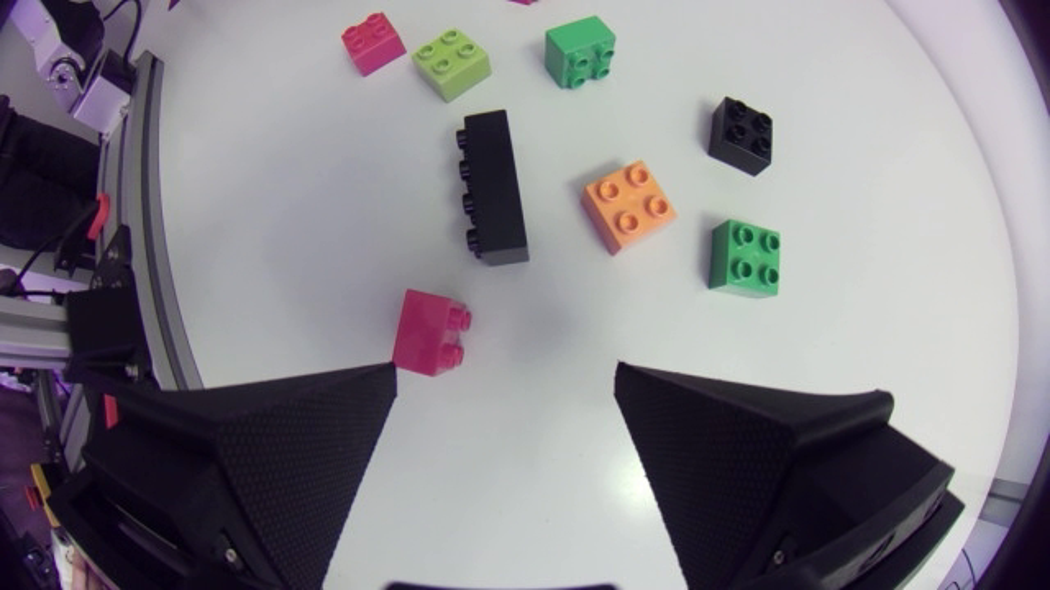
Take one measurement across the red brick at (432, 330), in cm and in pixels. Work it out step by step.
Real size: about 3.2 cm
Endpoints: (423, 375), (440, 295)
Apparent size = sqrt((440 - 423)^2 + (375 - 295)^2) = 82 px
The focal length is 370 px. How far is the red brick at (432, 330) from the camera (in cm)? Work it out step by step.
Depth = focal length * real size / apparent size = 370 * 3.2 / 82 = 14.4 cm
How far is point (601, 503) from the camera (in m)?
0.154
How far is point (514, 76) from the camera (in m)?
0.189
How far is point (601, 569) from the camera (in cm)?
14.7
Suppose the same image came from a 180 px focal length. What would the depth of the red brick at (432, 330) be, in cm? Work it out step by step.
Depth = focal length * real size / apparent size = 180 * 3.2 / 82 = 7.0 cm
